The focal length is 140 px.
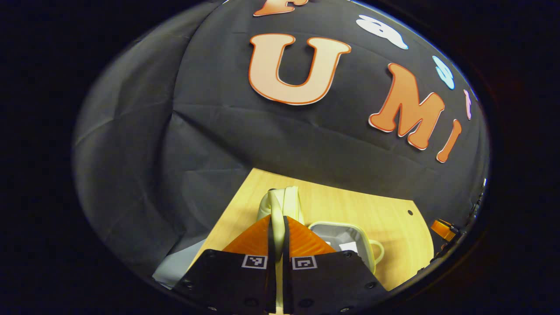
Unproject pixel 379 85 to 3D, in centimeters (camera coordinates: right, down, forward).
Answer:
(35.9, -29.9, 33.4)

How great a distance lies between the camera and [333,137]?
0.521m

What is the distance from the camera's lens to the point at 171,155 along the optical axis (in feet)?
1.779

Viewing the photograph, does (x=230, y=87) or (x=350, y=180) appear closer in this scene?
(x=230, y=87)

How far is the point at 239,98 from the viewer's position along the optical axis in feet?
1.524

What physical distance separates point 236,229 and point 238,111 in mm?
490

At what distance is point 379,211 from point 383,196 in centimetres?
15.4

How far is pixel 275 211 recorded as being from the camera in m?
0.135

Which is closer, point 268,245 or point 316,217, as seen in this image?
point 268,245

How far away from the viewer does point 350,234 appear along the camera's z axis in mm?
396

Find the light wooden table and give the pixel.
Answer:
[393, 218]

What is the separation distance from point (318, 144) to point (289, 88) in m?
0.277

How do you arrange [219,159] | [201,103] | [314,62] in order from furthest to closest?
[219,159] > [201,103] > [314,62]

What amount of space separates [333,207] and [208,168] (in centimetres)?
66.7

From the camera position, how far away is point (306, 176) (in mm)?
701

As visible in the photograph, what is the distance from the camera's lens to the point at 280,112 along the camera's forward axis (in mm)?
487

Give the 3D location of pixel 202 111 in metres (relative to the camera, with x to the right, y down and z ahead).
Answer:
(-0.328, -0.236, 0.504)

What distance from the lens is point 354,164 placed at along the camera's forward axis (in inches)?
23.09
